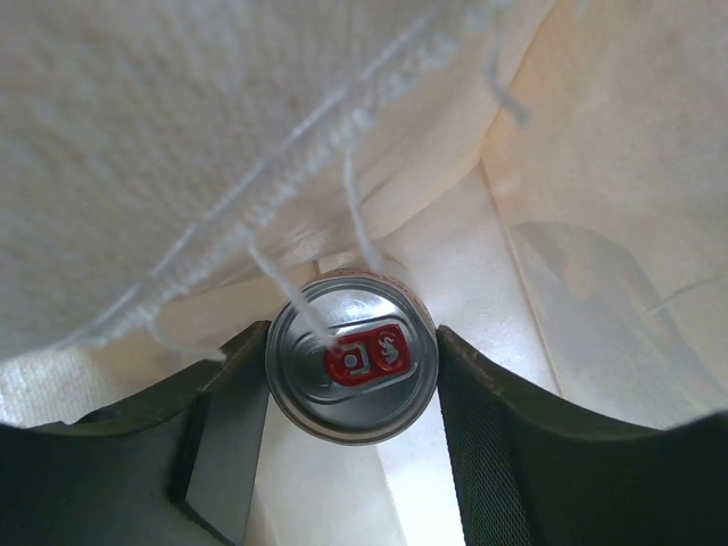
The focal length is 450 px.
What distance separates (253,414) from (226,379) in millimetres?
27

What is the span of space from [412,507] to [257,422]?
18.6cm

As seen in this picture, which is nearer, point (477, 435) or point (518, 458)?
point (518, 458)

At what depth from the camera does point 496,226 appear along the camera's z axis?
0.25 meters

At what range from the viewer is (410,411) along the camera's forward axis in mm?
130

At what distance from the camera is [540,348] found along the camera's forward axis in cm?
25.0

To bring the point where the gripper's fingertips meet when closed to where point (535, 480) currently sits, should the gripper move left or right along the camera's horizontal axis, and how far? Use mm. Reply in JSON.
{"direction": "right", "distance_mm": 27}

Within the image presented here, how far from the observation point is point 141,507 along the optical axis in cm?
6.2

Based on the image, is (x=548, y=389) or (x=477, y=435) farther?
(x=548, y=389)

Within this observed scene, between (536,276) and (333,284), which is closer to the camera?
(333,284)

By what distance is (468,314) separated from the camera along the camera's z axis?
254 mm

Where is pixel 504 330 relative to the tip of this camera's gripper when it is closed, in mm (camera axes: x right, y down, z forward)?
(86, 12, 102)

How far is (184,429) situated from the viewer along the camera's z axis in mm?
74

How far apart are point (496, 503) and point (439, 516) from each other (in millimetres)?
216

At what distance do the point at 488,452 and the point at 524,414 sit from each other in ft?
0.05

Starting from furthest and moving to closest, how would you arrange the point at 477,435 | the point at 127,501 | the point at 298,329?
the point at 298,329 → the point at 477,435 → the point at 127,501

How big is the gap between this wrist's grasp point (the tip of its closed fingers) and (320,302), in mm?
23

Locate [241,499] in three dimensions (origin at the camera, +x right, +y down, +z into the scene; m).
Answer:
(-0.028, 0.055, 0.109)

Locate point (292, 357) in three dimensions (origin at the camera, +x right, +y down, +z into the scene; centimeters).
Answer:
(-1.8, 2.3, 13.0)

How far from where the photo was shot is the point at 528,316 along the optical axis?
249mm

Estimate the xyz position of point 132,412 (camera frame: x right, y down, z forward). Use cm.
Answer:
(-3.8, 2.3, 7.5)

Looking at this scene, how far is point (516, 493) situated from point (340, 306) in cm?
7.3

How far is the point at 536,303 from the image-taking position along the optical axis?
245mm

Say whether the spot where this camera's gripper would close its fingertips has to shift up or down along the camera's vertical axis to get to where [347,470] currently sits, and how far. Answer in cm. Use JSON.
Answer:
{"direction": "down", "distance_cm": 9.8}

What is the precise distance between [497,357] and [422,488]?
91mm

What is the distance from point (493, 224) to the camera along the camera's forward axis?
0.25m

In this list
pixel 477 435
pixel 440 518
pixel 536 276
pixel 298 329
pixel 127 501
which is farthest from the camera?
pixel 440 518
